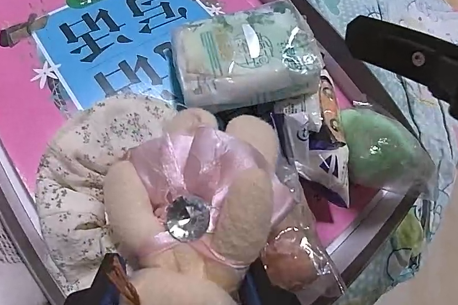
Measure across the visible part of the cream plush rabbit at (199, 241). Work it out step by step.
Actual size ~ 5.2 cm
Edge pixels: (121, 253), (270, 231)
Size in pixels = sqrt((270 - 121)**2 + (253 - 231)**2) = 151 px
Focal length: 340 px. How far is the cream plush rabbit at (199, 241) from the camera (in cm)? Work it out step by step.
Depth = focal length * actual size / size in pixels = 340 * 5.2 / 151 = 11.7 cm
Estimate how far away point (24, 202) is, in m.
0.16
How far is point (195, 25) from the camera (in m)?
0.18
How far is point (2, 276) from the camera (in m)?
0.10
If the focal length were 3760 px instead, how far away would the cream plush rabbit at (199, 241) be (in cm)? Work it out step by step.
Depth = focal length * actual size / size in pixels = 3760 * 5.2 / 151 = 129.5 cm
